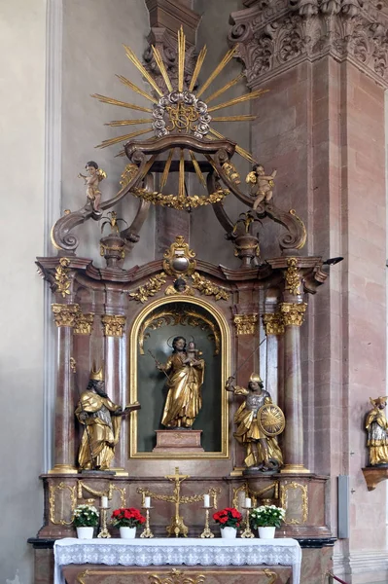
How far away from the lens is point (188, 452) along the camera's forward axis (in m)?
13.0

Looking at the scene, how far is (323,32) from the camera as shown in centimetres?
1441

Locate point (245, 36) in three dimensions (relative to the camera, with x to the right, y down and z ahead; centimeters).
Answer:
(85, -419, 1556)

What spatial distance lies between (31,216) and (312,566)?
598 cm

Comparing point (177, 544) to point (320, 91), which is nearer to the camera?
point (177, 544)

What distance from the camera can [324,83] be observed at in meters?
14.3

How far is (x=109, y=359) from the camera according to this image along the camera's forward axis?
1305 cm

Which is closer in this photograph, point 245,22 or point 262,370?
point 262,370

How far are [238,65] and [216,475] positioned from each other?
22.7 feet

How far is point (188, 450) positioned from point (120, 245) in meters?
3.00

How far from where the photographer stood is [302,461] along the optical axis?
12.7 metres

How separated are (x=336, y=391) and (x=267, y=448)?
150 cm

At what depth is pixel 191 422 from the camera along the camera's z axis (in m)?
13.1

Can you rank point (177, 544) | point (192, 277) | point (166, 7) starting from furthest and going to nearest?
point (166, 7), point (192, 277), point (177, 544)

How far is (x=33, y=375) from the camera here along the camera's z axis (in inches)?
502

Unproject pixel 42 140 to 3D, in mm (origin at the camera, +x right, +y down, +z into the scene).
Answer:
(-2162, -2155, 13523)

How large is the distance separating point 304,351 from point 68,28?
6042 mm

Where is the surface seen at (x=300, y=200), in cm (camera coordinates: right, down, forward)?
(160, -138, 1423)

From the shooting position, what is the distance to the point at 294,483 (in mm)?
12172

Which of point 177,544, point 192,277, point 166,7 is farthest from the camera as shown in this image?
point 166,7

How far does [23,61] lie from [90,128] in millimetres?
1517

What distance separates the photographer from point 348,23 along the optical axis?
563 inches

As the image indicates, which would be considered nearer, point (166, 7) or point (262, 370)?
point (262, 370)
